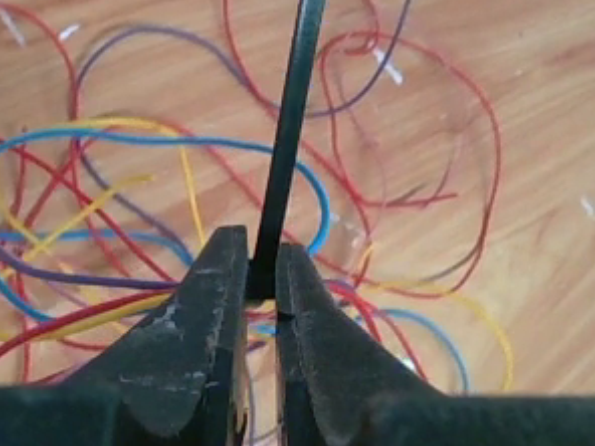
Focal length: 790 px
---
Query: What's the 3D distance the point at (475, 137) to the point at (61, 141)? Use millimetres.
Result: 212
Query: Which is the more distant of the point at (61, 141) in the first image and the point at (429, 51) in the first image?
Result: point at (429, 51) in the first image
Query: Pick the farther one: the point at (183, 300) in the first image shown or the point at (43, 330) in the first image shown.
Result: point at (43, 330) in the first image shown
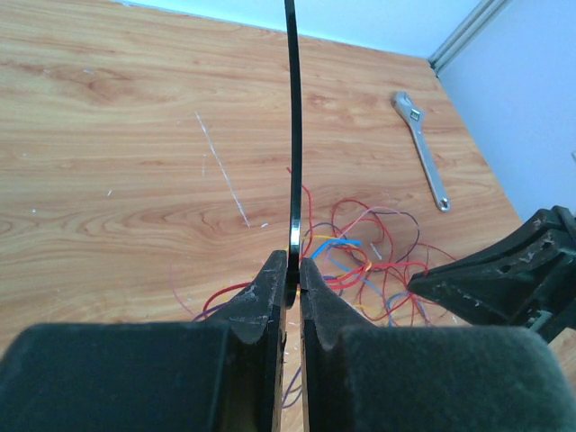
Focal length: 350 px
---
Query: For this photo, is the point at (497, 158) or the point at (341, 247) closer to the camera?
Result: point at (341, 247)
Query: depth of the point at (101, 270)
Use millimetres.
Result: 314
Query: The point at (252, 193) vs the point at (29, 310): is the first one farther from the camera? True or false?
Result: true
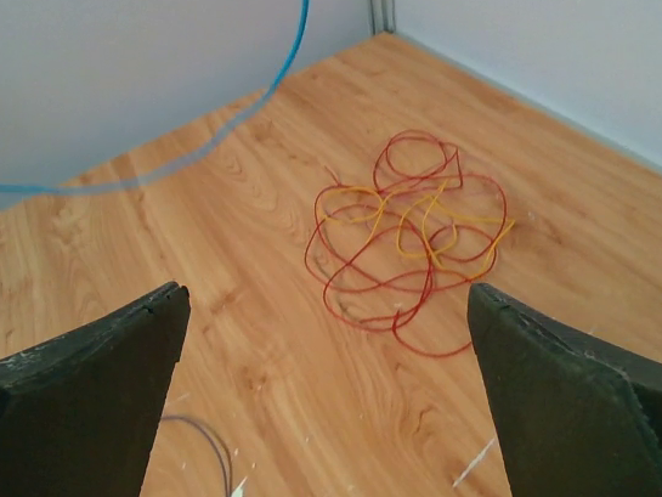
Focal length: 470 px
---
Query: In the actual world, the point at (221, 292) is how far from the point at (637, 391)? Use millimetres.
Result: 416
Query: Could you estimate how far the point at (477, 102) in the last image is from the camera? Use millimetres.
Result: 583
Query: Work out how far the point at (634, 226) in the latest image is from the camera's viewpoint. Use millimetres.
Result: 426
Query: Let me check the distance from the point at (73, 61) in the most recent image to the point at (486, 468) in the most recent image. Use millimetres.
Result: 634
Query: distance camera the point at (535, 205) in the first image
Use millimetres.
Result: 410
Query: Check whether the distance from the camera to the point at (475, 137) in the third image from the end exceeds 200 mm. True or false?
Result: true
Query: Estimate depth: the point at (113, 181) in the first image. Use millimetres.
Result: 293
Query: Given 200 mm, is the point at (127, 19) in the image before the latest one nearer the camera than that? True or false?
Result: false
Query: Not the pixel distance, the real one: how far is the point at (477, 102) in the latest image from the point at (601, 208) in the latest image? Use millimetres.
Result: 212
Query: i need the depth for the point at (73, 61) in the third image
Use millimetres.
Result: 583
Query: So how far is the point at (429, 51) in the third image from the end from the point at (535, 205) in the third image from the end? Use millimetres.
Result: 97
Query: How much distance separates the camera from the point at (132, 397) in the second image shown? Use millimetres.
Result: 31
